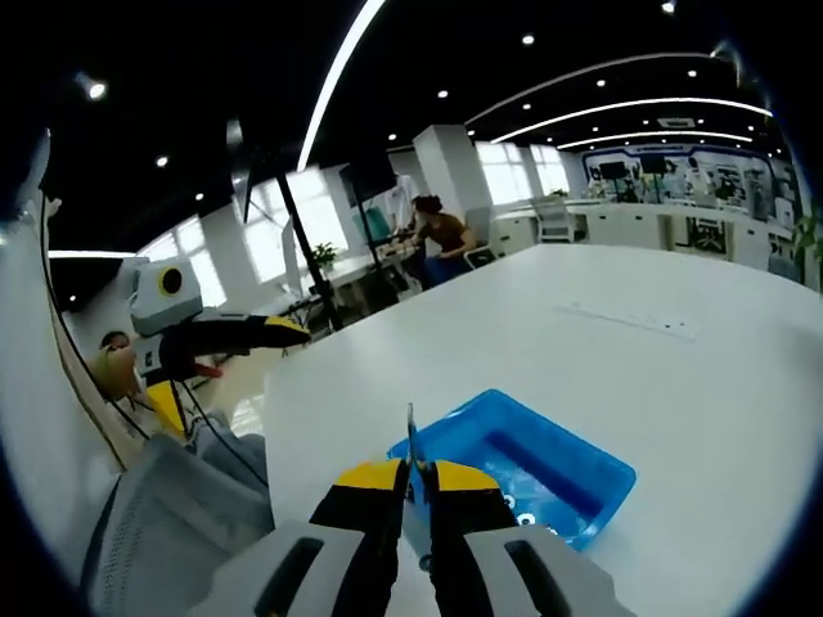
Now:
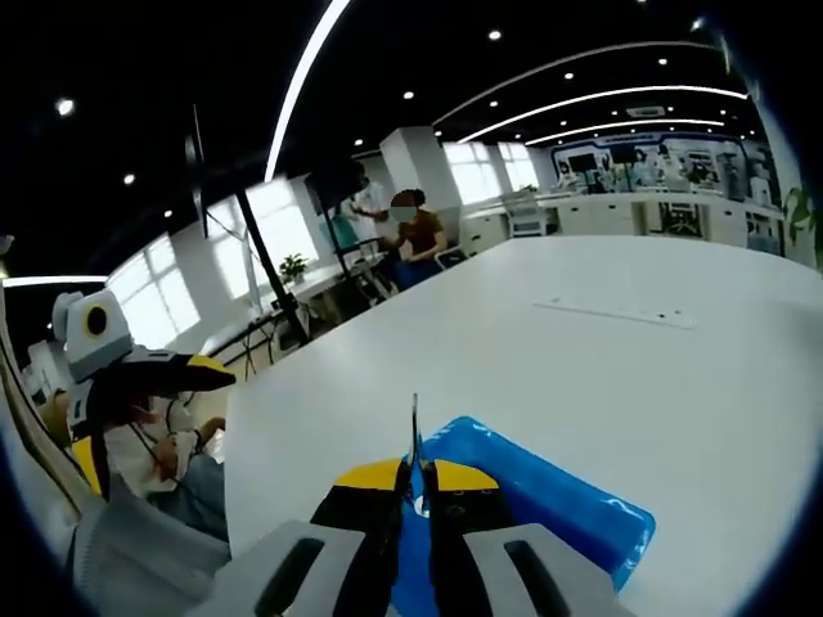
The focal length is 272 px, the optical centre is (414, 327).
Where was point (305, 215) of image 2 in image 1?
[337, 205]
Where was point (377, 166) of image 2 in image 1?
[410, 162]
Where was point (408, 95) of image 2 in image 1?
[442, 94]
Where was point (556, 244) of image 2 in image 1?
[580, 253]
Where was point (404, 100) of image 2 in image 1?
[438, 99]
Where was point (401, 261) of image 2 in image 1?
[430, 258]
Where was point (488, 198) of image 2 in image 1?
[518, 200]
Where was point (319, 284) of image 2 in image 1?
[350, 274]
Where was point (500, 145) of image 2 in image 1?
[532, 148]
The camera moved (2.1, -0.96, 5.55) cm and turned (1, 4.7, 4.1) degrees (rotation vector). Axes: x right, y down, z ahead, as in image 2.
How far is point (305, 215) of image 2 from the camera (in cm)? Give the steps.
In image 1: (337, 205)
Lens distortion: too large to triangulate
Depth by eye ≈ 381.0 cm
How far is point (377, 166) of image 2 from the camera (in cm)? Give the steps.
In image 1: (410, 162)
Lens distortion: too large to triangulate
Depth by eye ≈ 417.5 cm
